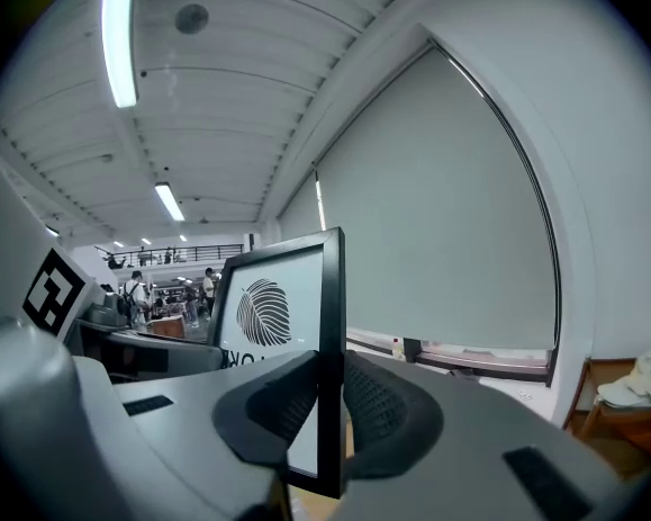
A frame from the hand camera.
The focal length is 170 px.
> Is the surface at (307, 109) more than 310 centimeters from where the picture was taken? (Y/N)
N.
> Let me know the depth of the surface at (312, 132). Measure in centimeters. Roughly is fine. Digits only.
192
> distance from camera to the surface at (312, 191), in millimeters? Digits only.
2639
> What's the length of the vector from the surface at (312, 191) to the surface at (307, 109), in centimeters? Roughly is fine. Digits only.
121
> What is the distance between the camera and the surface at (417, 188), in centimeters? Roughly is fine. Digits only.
112
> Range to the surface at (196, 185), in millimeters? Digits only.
2836
